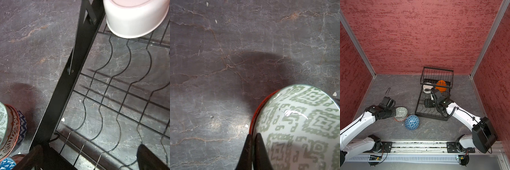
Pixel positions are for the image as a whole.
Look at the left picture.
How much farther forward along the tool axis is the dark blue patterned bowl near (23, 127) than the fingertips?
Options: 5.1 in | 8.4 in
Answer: 5.1 in
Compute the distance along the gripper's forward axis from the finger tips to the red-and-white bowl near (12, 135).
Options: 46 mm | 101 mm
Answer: 101 mm
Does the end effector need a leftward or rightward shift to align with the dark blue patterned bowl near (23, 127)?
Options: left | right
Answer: left
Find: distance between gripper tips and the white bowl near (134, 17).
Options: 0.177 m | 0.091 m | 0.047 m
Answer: 0.177 m
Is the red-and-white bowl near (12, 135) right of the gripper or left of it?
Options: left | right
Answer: left
